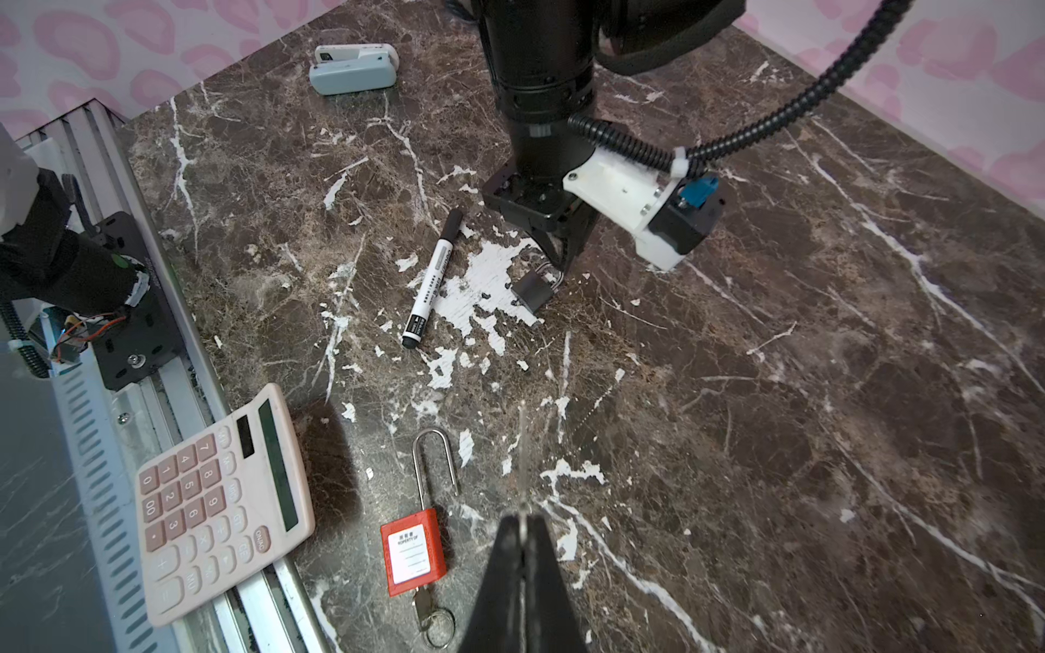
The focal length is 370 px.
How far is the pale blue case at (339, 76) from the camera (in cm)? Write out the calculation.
Physical span ≈ 10.6 cm
Edge pixels: (309, 80), (395, 69)
Span in pixels = √((395 - 309)² + (80 - 69)²) = 87 px
Distance from the camera = focal length · physical span / span in pixels = 370 · 10.6 / 87 = 45.1 cm
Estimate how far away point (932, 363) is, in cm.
30.9
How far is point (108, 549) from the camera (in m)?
0.30
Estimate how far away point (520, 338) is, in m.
0.34
